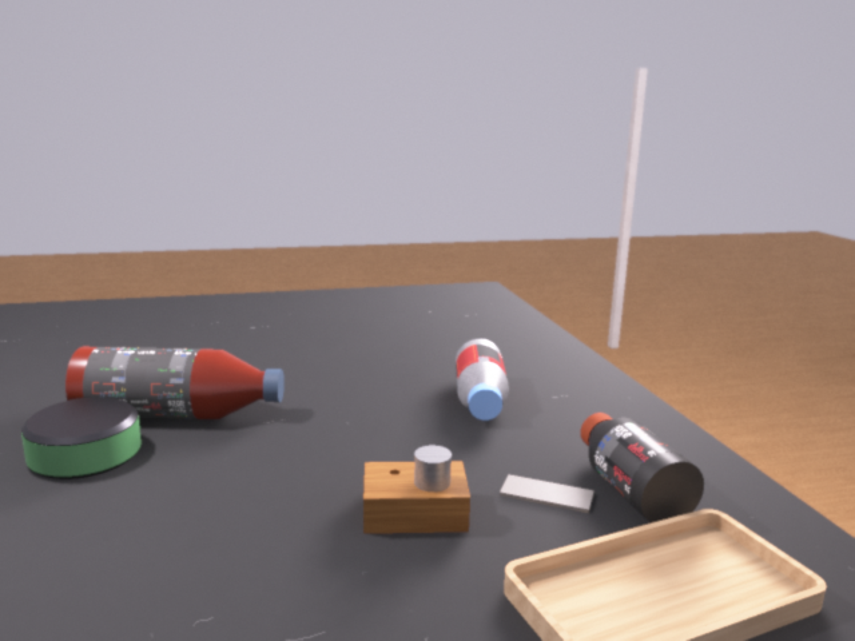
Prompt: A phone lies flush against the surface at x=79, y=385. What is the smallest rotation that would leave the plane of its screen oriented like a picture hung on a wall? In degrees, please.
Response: about 17 deg

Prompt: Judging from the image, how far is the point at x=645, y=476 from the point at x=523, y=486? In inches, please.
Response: about 3.8 inches

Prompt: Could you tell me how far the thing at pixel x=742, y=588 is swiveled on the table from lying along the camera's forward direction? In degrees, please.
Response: about 65 deg

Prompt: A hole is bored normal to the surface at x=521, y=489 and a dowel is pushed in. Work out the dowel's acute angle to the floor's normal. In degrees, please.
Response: about 2 deg

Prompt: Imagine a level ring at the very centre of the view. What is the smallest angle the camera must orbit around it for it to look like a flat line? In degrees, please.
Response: about 17 deg

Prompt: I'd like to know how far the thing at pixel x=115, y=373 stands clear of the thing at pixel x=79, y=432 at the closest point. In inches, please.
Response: about 0.2 inches

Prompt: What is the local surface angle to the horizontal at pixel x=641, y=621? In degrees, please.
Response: about 0 deg

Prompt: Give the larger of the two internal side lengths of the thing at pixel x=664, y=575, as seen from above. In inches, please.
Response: about 6.5 inches

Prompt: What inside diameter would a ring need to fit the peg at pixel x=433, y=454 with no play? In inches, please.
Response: about 1.0 inches

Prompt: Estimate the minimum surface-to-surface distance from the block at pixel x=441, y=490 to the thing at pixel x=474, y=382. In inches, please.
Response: about 4.4 inches

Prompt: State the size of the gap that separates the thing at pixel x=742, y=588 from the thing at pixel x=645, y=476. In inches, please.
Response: about 0.3 inches

